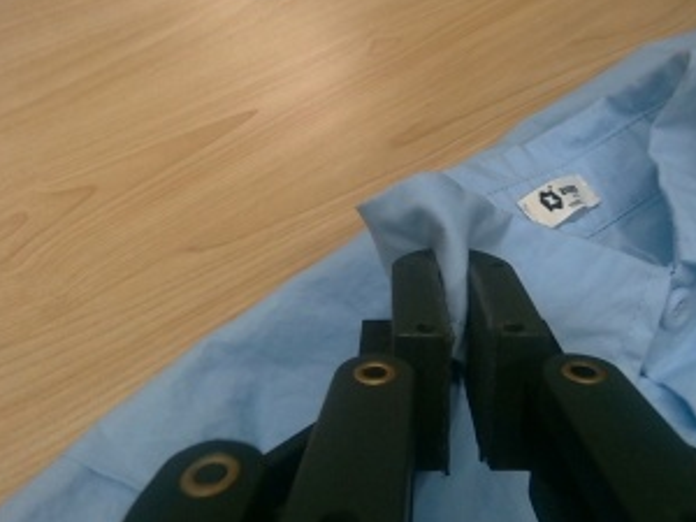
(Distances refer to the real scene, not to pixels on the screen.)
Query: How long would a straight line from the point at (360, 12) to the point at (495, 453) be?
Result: 24.7 centimeters
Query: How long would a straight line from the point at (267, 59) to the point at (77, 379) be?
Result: 16.3 centimeters
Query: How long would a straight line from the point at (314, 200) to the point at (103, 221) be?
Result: 7.8 centimeters
